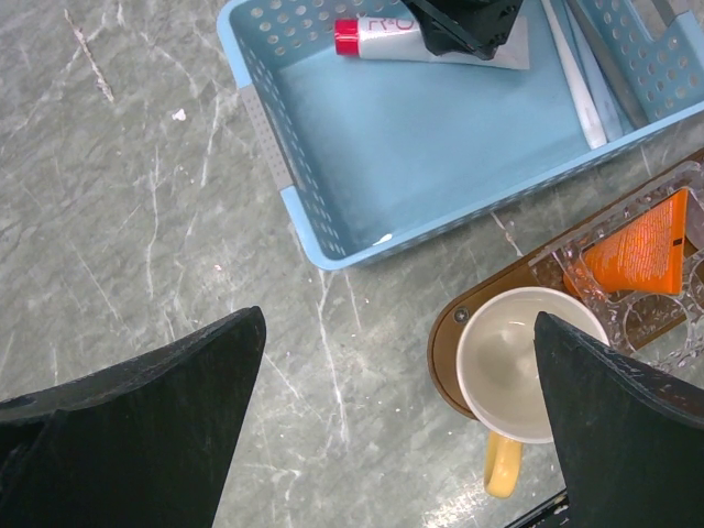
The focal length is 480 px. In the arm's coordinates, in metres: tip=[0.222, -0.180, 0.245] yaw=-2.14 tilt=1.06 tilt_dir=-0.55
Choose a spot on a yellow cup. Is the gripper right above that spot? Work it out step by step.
Yellow cup: at (497, 363)
Going straight down, the gripper lands at: (419, 338)
Error right in the image: about 0.058 m
Error up in the image: about -0.018 m
Image right, in the arm's axes = (cos(yaw), sin(yaw)) = (cos(-2.14), sin(-2.14)) = (-0.539, -0.842)
Image up, in the arm's axes = (-sin(yaw), cos(yaw)) = (0.842, -0.539)
Move = error right * image right + error up * image up = 0.058 * (-0.539, -0.842) + (-0.018) * (0.842, -0.539) = (-0.046, -0.039) m
New position = tip + move = (0.222, -0.180) + (-0.046, -0.039) = (0.176, -0.219) m
Distance to move = sqrt((-0.046)^2 + (-0.039)^2) = 0.060 m
Lined up (within 0.02 m)? 0.060 >= 0.02, so no
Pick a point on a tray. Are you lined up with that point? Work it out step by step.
Tray: at (409, 143)
Going straight down, the gripper lands at: (419, 338)
Error right in the image: about -0.009 m
Error up in the image: about 0.161 m
Image right, in the arm's axes = (cos(yaw), sin(yaw)) = (cos(-2.14), sin(-2.14)) = (-0.539, -0.842)
Image up, in the arm's axes = (-sin(yaw), cos(yaw)) = (0.842, -0.539)
Move = error right * image right + error up * image up = -0.009 * (-0.539, -0.842) + 0.161 * (0.842, -0.539) = (0.140, -0.079) m
New position = tip + move = (0.222, -0.180) + (0.140, -0.079) = (0.362, -0.259) m
Distance to move = sqrt(0.140^2 + (-0.079)^2) = 0.161 m
Lined up (within 0.02 m)? 0.161 >= 0.02, so no
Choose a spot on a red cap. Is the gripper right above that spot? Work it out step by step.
Red cap: at (348, 24)
Going straight down, the gripper lands at: (419, 338)
Error right in the image: about -0.060 m
Error up in the image: about 0.251 m
Image right, in the arm's axes = (cos(yaw), sin(yaw)) = (cos(-2.14), sin(-2.14)) = (-0.539, -0.842)
Image up, in the arm's axes = (-sin(yaw), cos(yaw)) = (0.842, -0.539)
Move = error right * image right + error up * image up = -0.060 * (-0.539, -0.842) + 0.251 * (0.842, -0.539) = (0.244, -0.085) m
New position = tip + move = (0.222, -0.180) + (0.244, -0.085) = (0.466, -0.265) m
Distance to move = sqrt(0.244^2 + (-0.085)^2) = 0.258 m
Lined up (within 0.02 m)? 0.258 >= 0.02, so no
